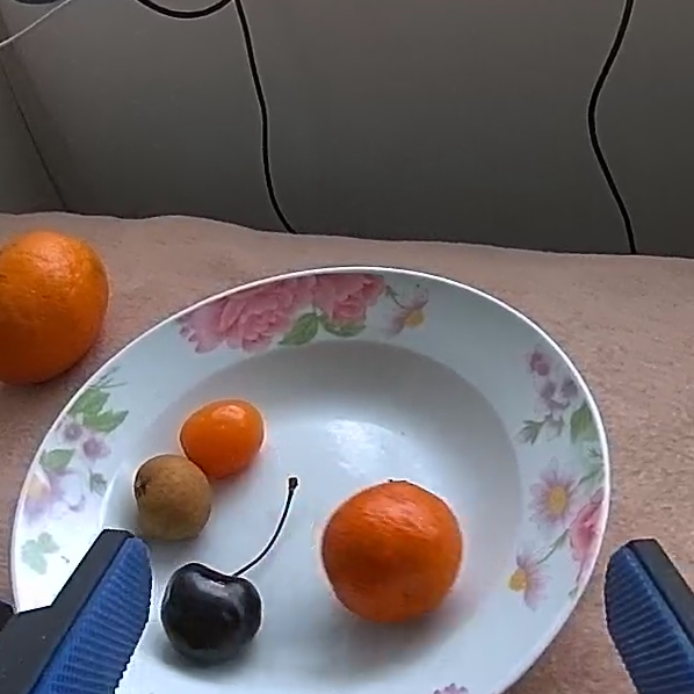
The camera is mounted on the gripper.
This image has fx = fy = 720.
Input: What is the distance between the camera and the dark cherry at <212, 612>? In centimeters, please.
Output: ~17.7 centimeters.
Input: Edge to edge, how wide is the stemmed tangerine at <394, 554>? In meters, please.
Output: ~0.036 meters.
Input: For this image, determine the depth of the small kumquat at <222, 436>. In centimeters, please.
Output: ~22.8 centimeters.
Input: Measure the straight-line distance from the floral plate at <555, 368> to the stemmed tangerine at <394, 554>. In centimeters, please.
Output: ~7.9 centimeters.
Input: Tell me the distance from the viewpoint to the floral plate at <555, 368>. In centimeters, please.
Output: ~21.1 centimeters.
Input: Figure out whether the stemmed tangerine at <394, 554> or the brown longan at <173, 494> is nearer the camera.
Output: The stemmed tangerine.
